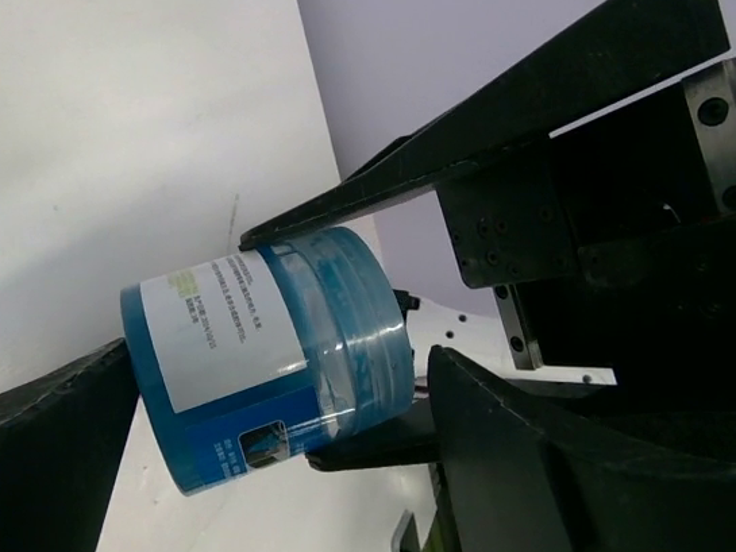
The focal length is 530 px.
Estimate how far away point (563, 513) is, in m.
0.072
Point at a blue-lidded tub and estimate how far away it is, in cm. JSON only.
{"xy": [272, 351], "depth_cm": 13.4}
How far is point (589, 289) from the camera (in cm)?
15.0
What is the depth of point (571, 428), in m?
0.085
